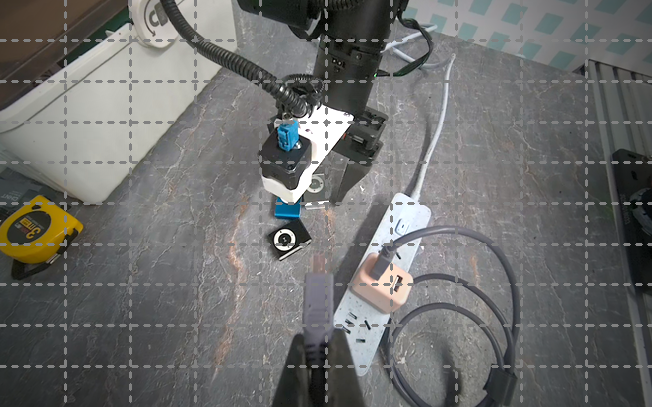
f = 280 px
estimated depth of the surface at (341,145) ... 26.0 cm
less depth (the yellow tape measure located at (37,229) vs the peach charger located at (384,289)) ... the peach charger
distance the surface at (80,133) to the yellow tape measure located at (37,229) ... 10.2 cm
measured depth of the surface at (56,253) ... 26.5 cm
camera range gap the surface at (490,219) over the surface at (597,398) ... 7.8 cm
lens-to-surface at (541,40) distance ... 52.1 cm
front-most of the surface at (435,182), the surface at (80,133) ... the surface at (80,133)
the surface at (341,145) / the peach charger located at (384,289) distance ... 12.4 cm
